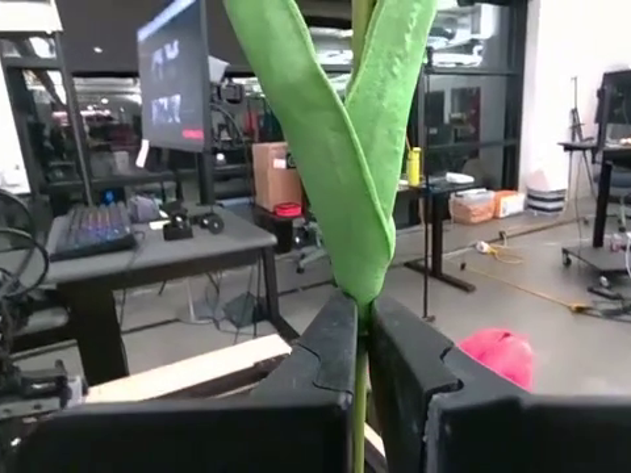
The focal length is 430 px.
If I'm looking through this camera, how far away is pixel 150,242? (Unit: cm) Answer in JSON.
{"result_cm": 95.2}
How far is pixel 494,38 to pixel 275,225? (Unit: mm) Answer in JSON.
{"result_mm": 4083}
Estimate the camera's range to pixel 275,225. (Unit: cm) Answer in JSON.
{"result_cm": 242.1}
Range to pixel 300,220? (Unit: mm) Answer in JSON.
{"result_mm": 2306}
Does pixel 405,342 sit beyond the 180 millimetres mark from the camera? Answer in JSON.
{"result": false}
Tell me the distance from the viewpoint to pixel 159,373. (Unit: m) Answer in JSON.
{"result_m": 0.694}
